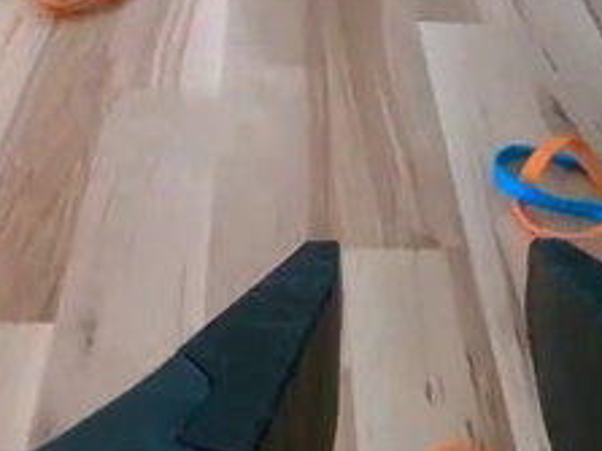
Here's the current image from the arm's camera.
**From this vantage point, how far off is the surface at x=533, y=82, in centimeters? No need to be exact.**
~37 cm

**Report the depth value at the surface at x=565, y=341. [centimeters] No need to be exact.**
~9 cm

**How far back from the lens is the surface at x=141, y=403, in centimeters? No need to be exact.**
~7 cm

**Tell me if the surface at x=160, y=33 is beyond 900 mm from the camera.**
nope

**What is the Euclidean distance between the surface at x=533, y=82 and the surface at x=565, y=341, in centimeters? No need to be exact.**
~30 cm

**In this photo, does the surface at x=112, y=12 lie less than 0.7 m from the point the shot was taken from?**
yep

